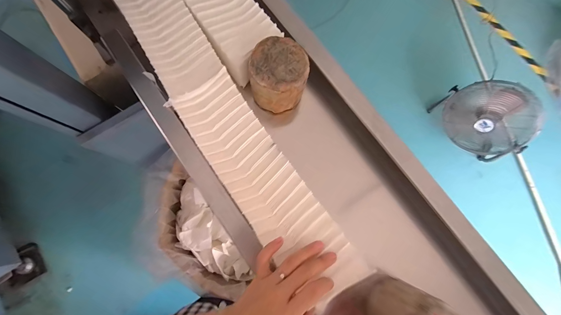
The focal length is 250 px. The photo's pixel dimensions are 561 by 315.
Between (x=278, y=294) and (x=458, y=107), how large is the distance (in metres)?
1.500

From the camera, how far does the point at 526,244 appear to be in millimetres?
1386

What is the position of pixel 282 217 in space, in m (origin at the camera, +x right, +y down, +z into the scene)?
(0.003, 0.084, 0.348)

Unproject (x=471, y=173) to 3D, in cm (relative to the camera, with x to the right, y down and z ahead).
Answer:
(113.7, 9.6, 146.4)

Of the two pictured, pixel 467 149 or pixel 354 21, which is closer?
pixel 467 149

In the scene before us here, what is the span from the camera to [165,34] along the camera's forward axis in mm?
402

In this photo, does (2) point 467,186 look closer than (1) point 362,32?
Yes

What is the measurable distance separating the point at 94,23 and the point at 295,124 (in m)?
0.477

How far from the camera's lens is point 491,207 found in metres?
1.470

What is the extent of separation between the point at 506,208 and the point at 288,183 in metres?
1.725

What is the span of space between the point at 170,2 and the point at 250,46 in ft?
0.517

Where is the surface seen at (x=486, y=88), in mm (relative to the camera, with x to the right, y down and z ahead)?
(1033, -348, 1236)

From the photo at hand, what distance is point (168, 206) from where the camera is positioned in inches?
30.95

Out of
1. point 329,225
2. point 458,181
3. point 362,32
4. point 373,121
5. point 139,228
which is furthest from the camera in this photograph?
point 362,32

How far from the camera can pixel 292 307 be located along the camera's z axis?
0.287 meters

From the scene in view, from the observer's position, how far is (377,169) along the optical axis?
0.553m

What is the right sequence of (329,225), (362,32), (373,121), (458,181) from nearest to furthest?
(329,225), (373,121), (458,181), (362,32)

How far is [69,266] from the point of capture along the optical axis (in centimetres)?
131.0

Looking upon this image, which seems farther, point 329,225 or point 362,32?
point 362,32

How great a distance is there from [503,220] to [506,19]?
1.676m

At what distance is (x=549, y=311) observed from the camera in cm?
129.3

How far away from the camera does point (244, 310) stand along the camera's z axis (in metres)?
0.305

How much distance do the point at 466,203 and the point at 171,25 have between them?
5.899 ft
